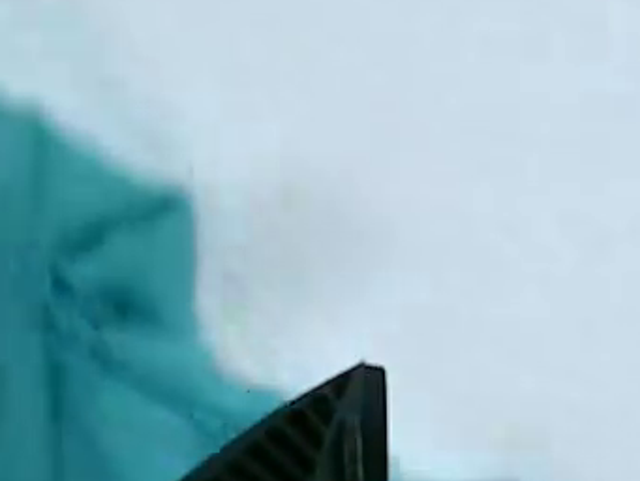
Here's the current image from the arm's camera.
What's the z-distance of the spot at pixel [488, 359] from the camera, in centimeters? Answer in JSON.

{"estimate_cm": 22.3}

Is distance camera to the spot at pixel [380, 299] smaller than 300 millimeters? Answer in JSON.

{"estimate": true}

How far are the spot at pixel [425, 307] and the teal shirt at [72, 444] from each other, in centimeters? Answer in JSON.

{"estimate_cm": 10.7}

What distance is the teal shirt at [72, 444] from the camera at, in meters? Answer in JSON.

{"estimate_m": 0.246}

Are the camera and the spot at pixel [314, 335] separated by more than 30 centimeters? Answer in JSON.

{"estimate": false}

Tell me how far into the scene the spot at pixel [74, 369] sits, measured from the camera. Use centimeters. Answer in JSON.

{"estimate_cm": 23.8}

